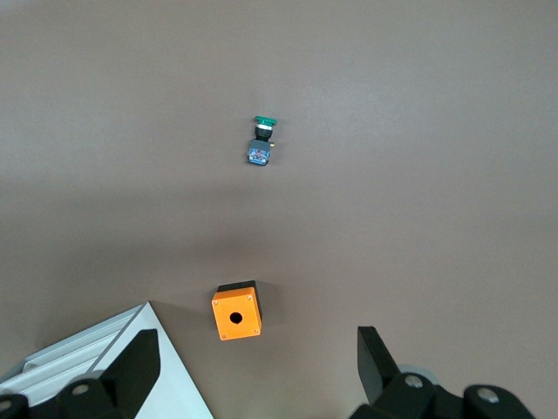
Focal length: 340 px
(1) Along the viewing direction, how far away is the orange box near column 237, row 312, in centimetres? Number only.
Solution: 58.3
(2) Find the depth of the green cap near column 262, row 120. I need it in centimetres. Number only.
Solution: 55.5
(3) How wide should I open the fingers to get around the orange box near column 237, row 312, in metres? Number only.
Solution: 0.079
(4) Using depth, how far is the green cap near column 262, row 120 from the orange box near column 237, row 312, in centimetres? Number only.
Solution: 32.9
